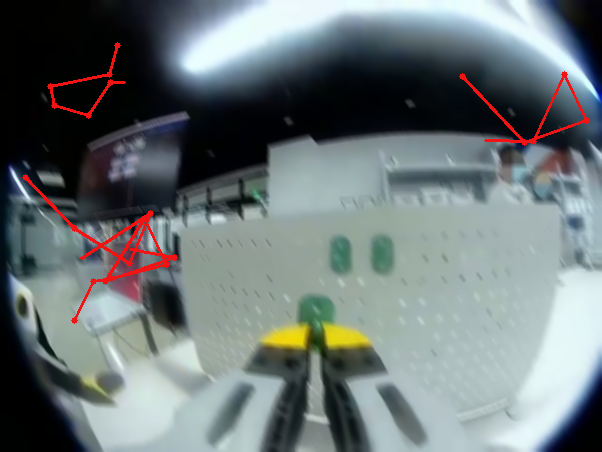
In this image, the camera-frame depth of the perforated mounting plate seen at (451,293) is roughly 0.19 meters.
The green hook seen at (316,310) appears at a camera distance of 0.13 meters.
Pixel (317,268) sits 0.25 meters from the camera.
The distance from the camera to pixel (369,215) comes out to 0.23 meters.
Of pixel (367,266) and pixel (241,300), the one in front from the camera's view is pixel (367,266).
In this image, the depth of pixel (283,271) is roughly 0.26 meters.
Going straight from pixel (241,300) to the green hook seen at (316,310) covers 0.21 meters.
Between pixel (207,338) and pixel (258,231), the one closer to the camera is pixel (258,231).
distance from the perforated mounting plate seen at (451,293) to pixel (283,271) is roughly 0.22 meters
